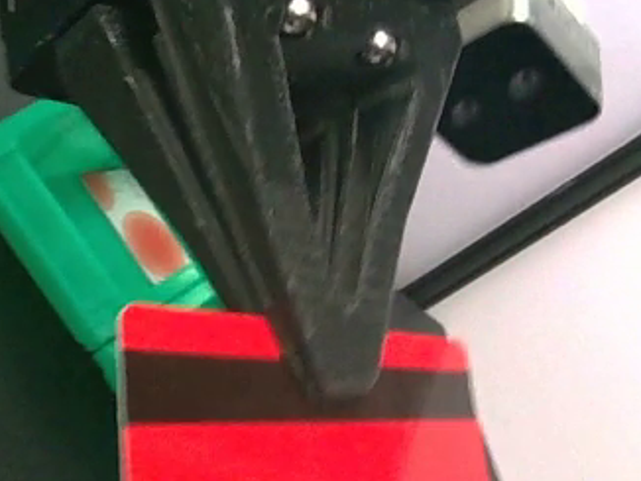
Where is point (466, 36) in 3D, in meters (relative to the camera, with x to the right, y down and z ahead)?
(0.034, -0.048, 0.182)

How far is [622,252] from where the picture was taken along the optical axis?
0.849 m

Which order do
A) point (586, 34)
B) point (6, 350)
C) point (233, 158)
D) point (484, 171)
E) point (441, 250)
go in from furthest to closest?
point (441, 250), point (484, 171), point (6, 350), point (586, 34), point (233, 158)

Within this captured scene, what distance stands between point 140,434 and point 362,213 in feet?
0.196

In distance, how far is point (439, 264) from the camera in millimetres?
955

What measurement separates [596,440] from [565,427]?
0.037 metres

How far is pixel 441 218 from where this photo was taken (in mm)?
901

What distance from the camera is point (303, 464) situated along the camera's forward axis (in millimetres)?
125

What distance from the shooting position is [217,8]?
11.9 cm

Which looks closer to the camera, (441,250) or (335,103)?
(335,103)

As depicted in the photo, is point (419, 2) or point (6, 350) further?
point (6, 350)

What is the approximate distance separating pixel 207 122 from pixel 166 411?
4.7 cm

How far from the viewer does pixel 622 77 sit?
803 millimetres

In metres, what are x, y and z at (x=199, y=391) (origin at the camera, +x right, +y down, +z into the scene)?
(-0.018, 0.023, 0.116)

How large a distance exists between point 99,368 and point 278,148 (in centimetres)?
31.8

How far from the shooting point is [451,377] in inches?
6.20

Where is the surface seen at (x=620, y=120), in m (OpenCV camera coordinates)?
(0.327, -0.130, 0.845)

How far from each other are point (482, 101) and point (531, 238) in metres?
0.752

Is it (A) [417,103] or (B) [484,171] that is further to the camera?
(B) [484,171]

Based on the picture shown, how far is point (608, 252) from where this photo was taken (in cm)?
86.0

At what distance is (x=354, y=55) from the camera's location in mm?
144

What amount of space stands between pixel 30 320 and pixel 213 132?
30.2cm

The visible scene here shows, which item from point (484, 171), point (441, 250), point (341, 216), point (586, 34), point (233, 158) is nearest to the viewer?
point (233, 158)
